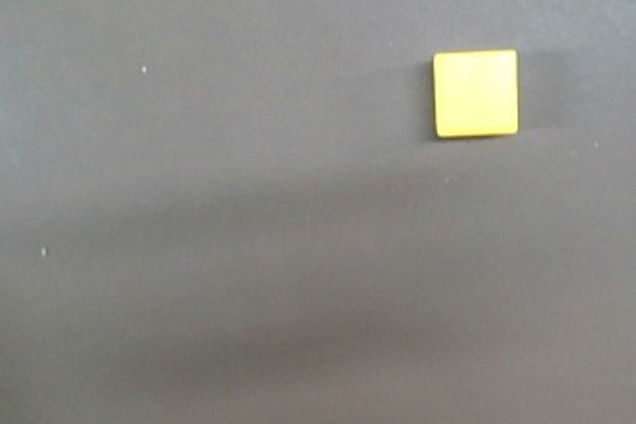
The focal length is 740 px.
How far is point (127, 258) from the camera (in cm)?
53.7
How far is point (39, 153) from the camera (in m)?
0.520
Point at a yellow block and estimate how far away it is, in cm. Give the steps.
Pixel: (476, 83)
Edges: (475, 52), (475, 136)
Apparent span = 136 - 52 = 84 px
Actual span ~ 5.1 cm
Distance = focal length * actual span / apparent span = 740 * 5.1 / 84 = 44.9 cm
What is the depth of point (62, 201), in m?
0.528
